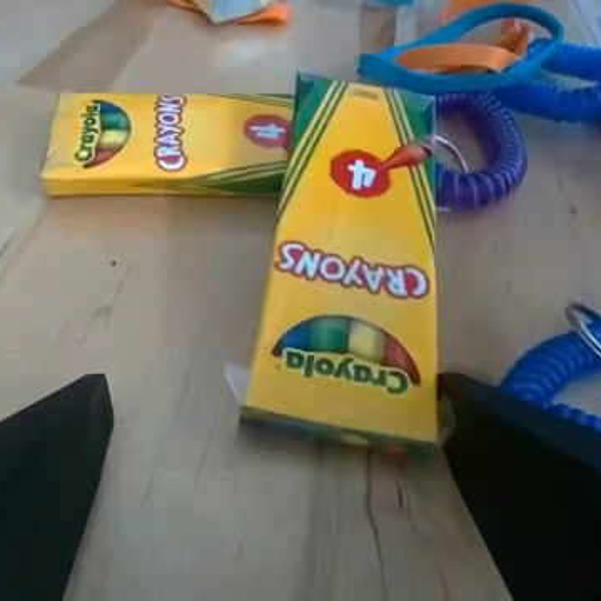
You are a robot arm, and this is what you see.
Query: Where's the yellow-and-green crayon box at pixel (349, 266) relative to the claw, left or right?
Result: right
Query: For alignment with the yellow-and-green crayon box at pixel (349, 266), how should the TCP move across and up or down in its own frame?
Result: 1.4 cm to the right / 2.2 cm up
